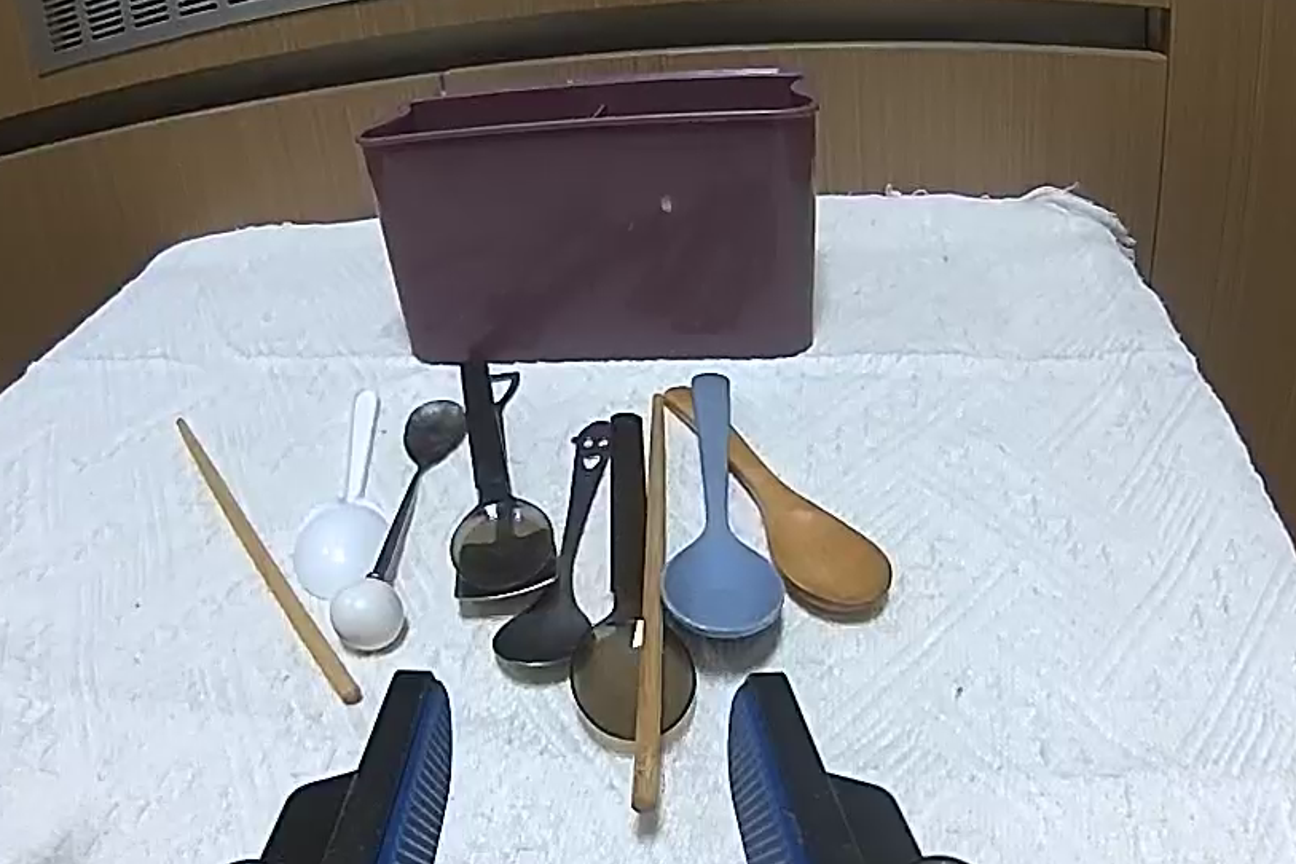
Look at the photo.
[request] Suppose a toy car drives from the white cloth at [53, 706] straight to the photo's left side. Does it have to cross the middle of the photo?
[reply] No
[request] To centre the white cloth at [53, 706] by trimming the frame, which side should I trim, left or right?
[reply] Right
